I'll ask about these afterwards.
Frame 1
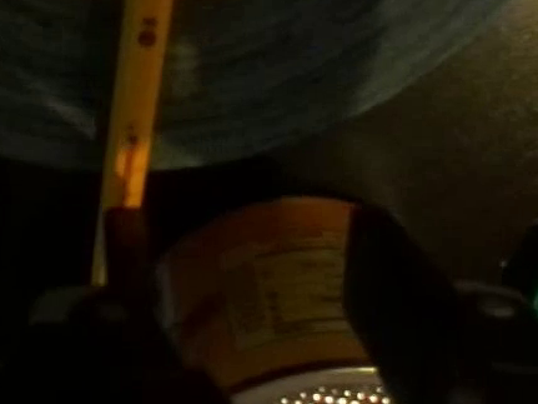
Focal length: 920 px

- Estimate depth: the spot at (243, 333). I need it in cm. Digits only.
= 20.3
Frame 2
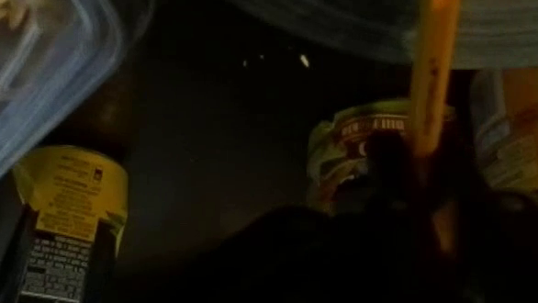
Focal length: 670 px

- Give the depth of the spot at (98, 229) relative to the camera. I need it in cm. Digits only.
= 31.9
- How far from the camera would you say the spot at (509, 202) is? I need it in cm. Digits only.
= 12.6
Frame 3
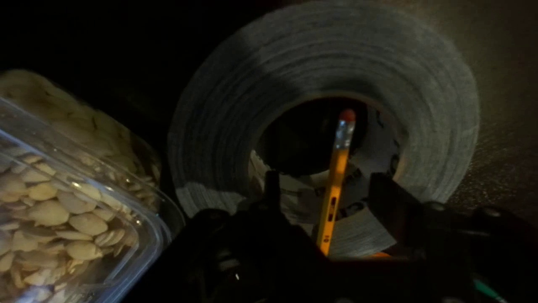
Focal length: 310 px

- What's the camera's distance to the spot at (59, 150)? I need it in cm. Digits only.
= 13.0
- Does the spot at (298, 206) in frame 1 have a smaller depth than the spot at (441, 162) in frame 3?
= nope
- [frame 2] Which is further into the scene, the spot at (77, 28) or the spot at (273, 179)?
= spot at (273, 179)
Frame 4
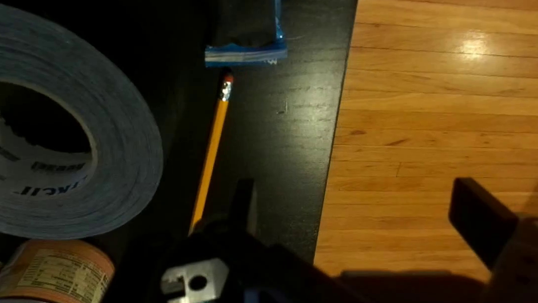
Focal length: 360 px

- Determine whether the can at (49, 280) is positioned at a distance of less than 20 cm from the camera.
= nope
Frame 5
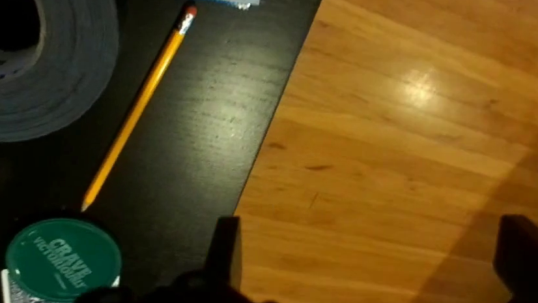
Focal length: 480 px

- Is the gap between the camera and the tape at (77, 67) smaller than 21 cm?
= nope
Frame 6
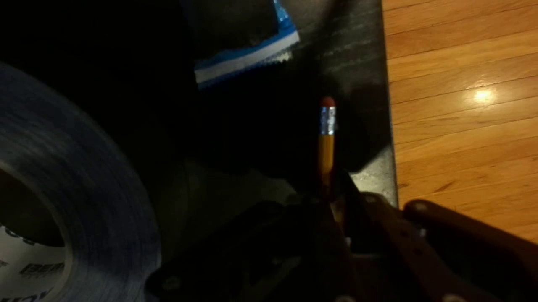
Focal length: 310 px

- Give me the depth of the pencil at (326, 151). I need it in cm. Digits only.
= 15.7
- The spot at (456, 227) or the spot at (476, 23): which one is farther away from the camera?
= spot at (476, 23)
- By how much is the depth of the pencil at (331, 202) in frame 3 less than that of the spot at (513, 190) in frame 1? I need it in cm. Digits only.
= 9.4
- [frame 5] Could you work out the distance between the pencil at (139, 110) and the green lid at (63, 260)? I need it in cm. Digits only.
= 14.8
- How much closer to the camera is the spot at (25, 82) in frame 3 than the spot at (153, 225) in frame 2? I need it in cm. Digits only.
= 28.0
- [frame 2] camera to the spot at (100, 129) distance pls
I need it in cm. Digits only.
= 32.0
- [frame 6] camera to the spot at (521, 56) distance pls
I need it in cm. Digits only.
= 86.9
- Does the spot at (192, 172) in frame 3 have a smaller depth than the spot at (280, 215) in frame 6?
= nope
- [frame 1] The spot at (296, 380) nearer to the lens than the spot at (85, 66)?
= nope
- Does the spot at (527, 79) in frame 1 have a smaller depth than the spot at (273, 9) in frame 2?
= nope
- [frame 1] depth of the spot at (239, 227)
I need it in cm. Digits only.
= 23.1
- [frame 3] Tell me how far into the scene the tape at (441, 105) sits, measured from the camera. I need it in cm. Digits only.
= 14.2
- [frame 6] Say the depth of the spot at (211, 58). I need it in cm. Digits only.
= 14.1
